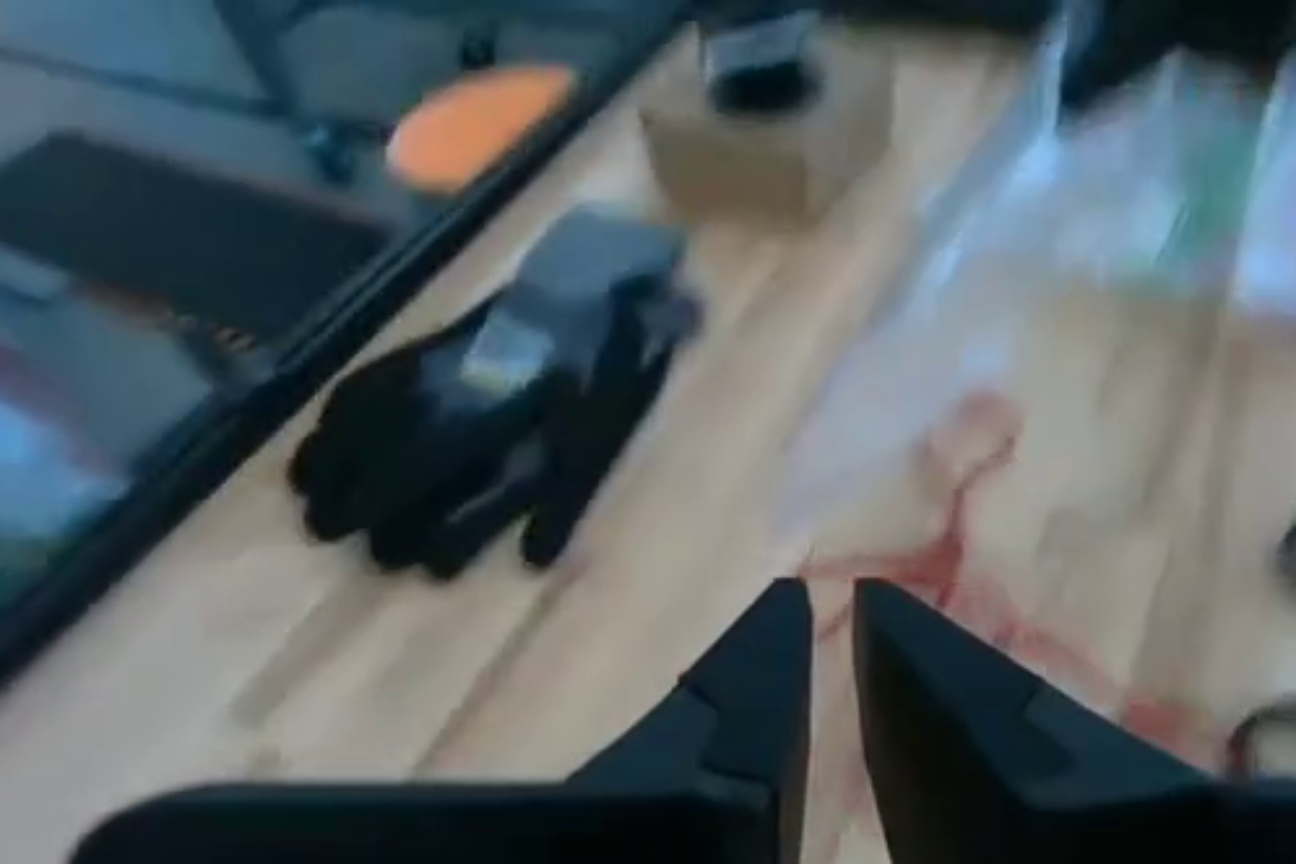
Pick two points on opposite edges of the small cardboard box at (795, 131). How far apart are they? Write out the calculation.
True span: about 14.3 cm
Endpoints: (651, 159), (891, 114)
Span in the image = sqrt((891 - 651)^2 + (159 - 114)^2) = 244 px
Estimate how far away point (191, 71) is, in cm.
265.1
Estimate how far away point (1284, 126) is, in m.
0.43
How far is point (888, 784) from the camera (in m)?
0.09
